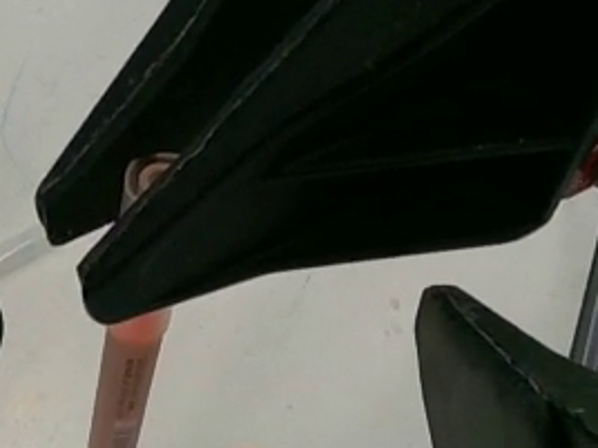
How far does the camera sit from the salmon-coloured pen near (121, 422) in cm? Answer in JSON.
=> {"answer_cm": 18.2}
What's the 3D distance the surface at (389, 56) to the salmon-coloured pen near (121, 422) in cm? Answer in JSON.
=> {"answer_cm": 10.5}
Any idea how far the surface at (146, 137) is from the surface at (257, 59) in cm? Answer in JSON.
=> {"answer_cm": 2.2}
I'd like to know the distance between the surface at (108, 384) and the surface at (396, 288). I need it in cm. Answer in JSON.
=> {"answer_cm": 34.0}
